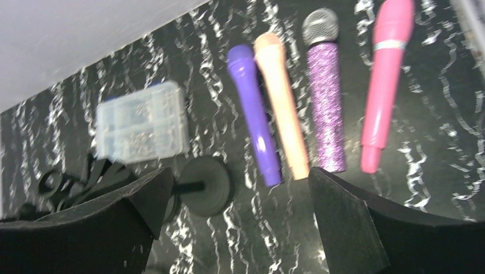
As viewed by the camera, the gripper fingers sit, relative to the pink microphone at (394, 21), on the left.
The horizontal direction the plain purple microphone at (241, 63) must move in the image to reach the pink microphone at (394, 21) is right.
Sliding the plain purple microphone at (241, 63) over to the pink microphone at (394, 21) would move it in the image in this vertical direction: up.
